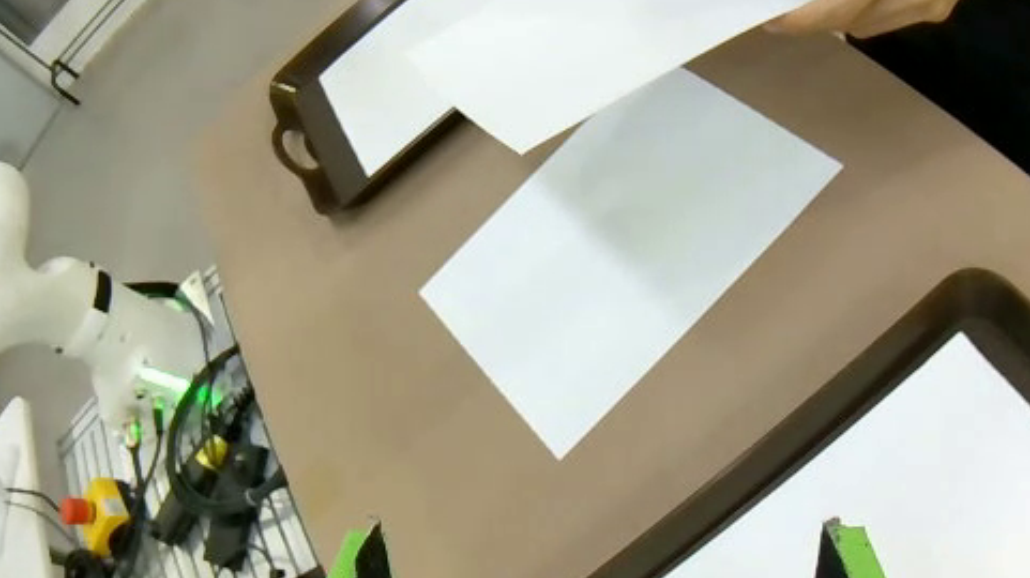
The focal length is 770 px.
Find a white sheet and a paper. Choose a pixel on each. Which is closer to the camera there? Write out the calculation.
White sheet: pixel (998, 540), depth: about 39.7 cm
Paper: pixel (671, 191), depth: about 58.7 cm
Compare the depths: 39.7 < 58.7
Closer to the camera: white sheet
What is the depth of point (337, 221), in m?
0.729
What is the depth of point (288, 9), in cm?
281.2
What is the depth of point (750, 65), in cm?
60.8
